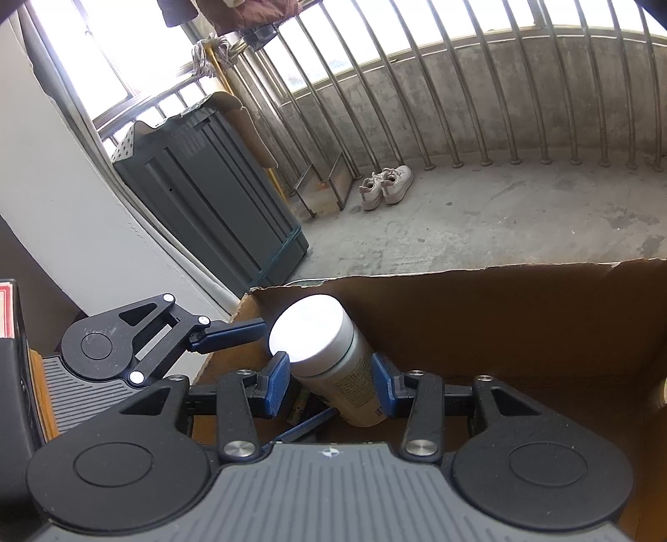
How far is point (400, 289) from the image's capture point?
174mm

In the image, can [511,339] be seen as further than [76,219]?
No

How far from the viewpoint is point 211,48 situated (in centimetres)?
124.3

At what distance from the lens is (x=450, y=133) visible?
1243 mm

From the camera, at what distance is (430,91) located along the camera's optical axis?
3.726 feet

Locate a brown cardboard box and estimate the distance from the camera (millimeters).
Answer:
[520,316], 149 millimeters

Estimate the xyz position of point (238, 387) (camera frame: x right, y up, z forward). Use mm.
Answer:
(-26, -30, 81)

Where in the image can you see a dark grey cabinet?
[208,200]

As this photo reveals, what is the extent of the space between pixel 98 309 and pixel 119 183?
1.207 ft

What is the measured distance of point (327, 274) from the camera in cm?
122.2

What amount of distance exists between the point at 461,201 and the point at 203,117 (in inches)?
40.17

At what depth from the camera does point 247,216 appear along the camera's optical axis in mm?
1091

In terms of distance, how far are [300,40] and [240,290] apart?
1.235 metres

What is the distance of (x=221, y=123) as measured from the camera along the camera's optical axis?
946 mm

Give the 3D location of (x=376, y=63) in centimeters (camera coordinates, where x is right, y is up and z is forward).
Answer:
(20.9, 98.4, 113.8)

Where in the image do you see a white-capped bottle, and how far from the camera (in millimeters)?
(329, 355), 145 millimeters

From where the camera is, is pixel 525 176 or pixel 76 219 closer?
pixel 76 219

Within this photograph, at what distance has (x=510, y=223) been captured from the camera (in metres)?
0.930

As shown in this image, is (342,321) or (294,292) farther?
(294,292)

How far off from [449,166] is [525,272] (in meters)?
1.414
